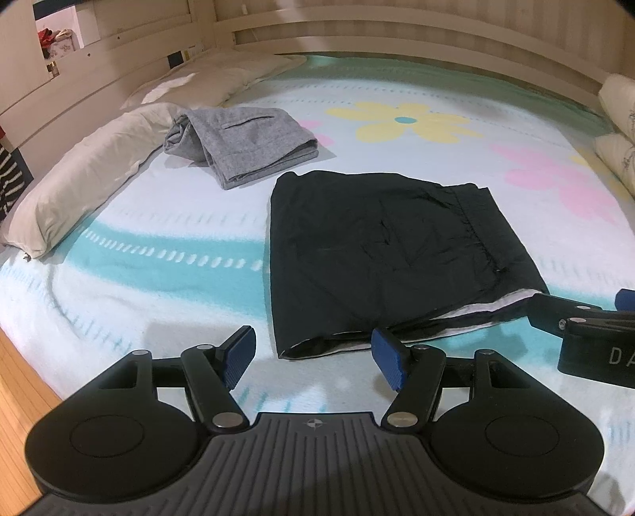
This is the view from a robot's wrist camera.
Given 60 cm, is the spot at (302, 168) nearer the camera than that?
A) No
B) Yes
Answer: B) Yes
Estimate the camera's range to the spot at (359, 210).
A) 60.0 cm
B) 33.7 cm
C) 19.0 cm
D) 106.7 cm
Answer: B) 33.7 cm
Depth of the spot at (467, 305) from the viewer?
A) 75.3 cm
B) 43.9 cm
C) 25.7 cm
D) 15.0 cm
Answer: C) 25.7 cm
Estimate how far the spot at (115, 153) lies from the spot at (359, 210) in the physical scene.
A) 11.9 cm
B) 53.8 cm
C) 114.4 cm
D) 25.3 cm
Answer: B) 53.8 cm
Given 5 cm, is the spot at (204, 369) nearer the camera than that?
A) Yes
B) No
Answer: B) No
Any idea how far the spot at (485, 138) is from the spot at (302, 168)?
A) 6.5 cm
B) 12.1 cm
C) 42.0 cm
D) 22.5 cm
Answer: C) 42.0 cm
